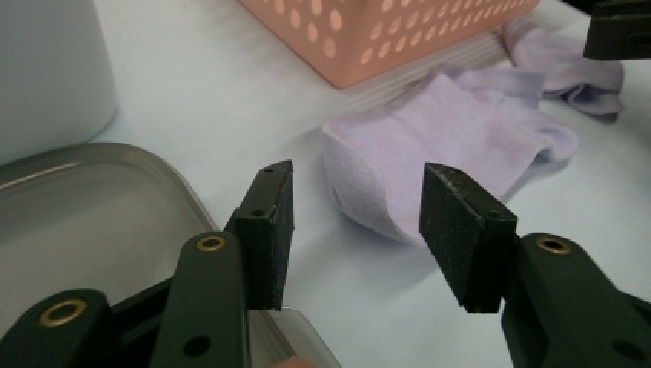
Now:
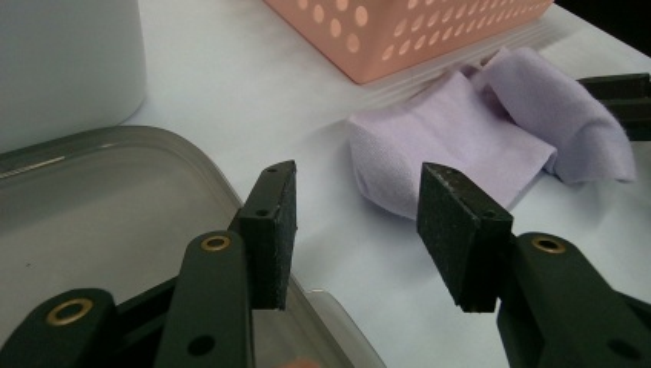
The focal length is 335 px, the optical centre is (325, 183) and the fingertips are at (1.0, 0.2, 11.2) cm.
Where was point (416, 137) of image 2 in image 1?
[397, 141]
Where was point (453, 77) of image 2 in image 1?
[436, 78]
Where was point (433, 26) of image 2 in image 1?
[414, 27]
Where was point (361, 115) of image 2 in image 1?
[339, 121]
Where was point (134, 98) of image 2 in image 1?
[103, 114]
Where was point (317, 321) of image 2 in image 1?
[282, 341]
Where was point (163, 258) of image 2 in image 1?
[128, 278]
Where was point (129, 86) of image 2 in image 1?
[94, 103]
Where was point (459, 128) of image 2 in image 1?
[442, 129]
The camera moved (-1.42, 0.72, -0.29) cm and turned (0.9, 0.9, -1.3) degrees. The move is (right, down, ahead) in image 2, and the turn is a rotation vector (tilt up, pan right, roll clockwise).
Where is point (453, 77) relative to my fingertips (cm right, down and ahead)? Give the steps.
Match in image 1: (436, 78)
Lens distortion: small
Corrected for the turn = (436, 78) rotated by (-0.9, -0.9, 1.3) degrees = (432, 87)
Disparity in x = 432 - 453 = -21 px
Pixels from centre = 432 - 325 = 107 px
Depth = (focal length * move right - pixels from centre * move ahead) / disparity = (335 * (-1.42) - 107 * (-0.29)) / (-21) = (-475.7 - (-31.03)) / (-21) = -444.67 / (-21) = 21.2 cm
Right of the camera = (x - centre x) * depth / focal length = (453 - 325) * 21.2 / 335 = 8.1 cm
Down from the camera = (y - centre y) * depth / focal length = (77 - 183) * 21.2 / 335 = -6.7 cm
Offset = (right, down, depth) - fingertips = (8.1, -6.7, 21.2) - (1.0, 0.2, 11.2) = (7.1, -6.9, 10.0) cm
Is that point where the fingertips would close? no
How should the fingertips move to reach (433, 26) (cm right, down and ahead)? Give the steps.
Match in image 1: (414, 27)
Lens distortion: small
Corrected for the turn = (414, 27) rotated by (-0.9, -0.9, 1.3) degrees = (411, 36)
Disparity in x = 411 - 433 = -22 px
Pixels from centre = 411 - 325 = 86 px
Depth = (focal length * move right - pixels from centre * move ahead) / disparity = (335 * (-1.42) - 86 * (-0.29)) / (-22) = (-475.7 - (-24.94)) / (-22) = -450.76 / (-22) = 20.5 cm
Right of the camera = (x - centre x) * depth / focal length = (433 - 325) * 20.5 / 335 = 6.6 cm
Down from the camera = (y - centre y) * depth / focal length = (26 - 183) * 20.5 / 335 = -9.6 cm
Offset = (right, down, depth) - fingertips = (6.6, -9.6, 20.5) - (1.0, 0.2, 11.2) = (5.6, -9.8, 9.3) cm
Is that point where the fingertips would close? no
